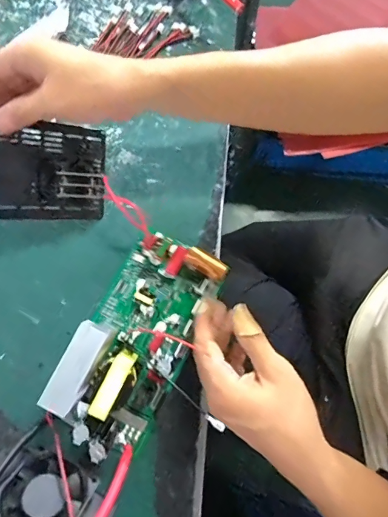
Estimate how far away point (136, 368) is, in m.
0.30
